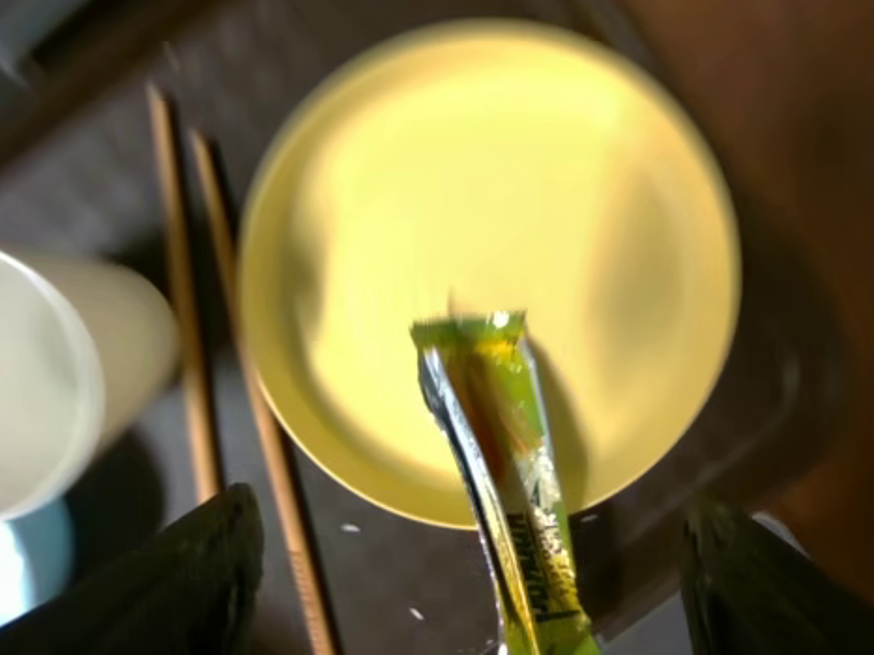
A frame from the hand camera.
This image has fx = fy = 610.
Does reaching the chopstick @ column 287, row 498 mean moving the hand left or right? Pretty sure it's left.
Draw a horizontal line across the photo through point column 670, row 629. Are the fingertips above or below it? In the photo, the fingertips are above point column 670, row 629.
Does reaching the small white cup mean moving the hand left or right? Pretty sure it's left.
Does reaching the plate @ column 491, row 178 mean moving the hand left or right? Pretty sure it's right.
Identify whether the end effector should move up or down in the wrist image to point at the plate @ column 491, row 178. In the picture, up.
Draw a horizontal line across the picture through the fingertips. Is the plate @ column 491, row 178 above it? Yes.
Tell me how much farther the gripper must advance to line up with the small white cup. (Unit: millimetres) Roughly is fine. Approximately 123 mm.
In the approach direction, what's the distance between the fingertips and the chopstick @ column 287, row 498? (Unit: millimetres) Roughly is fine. Approximately 122 mm.
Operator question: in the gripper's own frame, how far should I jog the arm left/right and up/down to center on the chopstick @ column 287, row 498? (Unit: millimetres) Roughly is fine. It's 72 mm left and 100 mm down in the gripper's frame.
